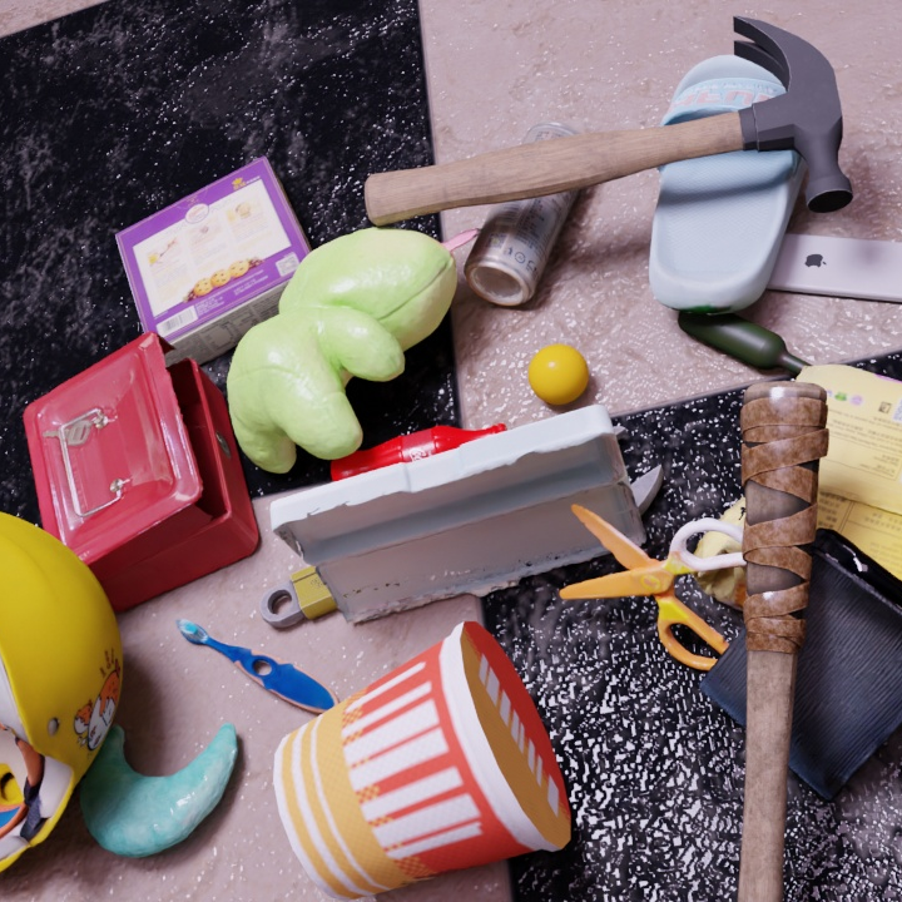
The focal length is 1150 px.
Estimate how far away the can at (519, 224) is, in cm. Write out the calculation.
Endpoints: (569, 127), (490, 303)
Real span ≈ 14.0 cm
Span in the image = √((569 - 490)² + (303 - 127)²) = 193 px
Distance = focal length × real span / span in the image = 1150 × 14.0 / 193 = 83.4 cm
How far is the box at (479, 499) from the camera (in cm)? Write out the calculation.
Endpoints: (273, 534), (618, 430)
Real span ≈ 21.1 cm
Span in the image = √((618 - 273)² + (534 - 430)²) = 360 px
Distance = focal length × real span / span in the image = 1150 × 21.1 / 360 = 67.4 cm
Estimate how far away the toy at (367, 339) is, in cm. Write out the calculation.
Endpoints: (408, 229), (253, 464)
Real span ≈ 19.4 cm
Span in the image = √((408 - 253)² + (464 - 229)²) = 282 px
Distance = focal length × real span / span in the image = 1150 × 19.4 / 282 = 79.1 cm
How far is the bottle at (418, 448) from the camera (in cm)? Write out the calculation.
Endpoints: (330, 472), (502, 423)
Real span ≈ 11.9 cm
Span in the image = √((502 - 330)² + (472 - 423)²) = 179 px
Distance = focal length × real span / span in the image = 1150 × 11.9 / 179 = 76.5 cm
